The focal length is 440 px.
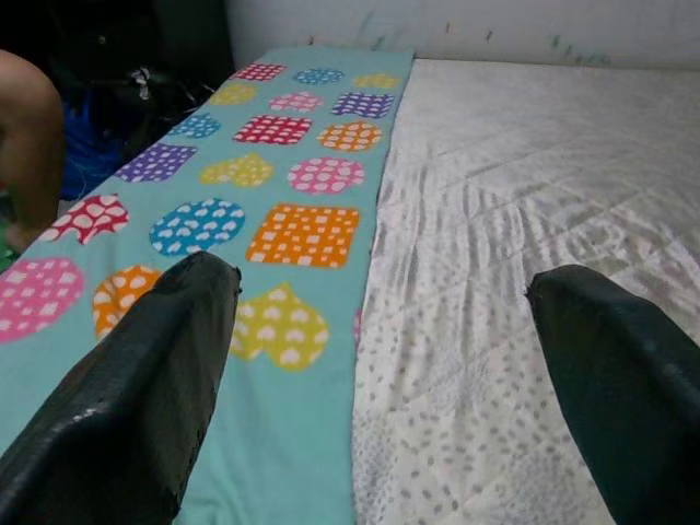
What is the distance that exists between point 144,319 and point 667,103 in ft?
4.030

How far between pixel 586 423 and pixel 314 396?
35.3 centimetres

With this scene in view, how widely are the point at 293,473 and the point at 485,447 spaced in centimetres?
16.1

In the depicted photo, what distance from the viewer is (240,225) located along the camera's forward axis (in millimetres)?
627

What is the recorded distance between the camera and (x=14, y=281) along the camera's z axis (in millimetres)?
534

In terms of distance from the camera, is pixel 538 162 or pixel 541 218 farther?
pixel 538 162

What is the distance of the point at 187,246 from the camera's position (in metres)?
0.591

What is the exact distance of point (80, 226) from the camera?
0.622 meters

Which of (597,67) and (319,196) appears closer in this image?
(319,196)

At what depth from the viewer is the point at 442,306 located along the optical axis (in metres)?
0.505

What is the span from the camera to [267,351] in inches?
17.76

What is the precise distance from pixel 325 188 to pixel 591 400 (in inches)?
25.49

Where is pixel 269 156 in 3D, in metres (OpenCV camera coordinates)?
(-0.149, -0.183, 0.791)

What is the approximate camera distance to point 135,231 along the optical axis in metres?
0.619

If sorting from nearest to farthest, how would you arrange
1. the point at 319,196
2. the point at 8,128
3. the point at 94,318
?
the point at 94,318 < the point at 319,196 < the point at 8,128

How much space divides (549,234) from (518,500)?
0.376 metres

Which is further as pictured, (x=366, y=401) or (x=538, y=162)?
(x=538, y=162)

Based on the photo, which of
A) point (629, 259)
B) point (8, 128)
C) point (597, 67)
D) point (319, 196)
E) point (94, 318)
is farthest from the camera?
point (597, 67)

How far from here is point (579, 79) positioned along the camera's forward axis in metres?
1.119

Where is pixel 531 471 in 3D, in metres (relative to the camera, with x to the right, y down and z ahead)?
(0.144, 0.173, 0.356)

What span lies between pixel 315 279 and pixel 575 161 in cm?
53.5

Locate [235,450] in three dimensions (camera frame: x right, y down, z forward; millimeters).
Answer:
(-97, 159, 365)

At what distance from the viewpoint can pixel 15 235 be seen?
3.348 ft
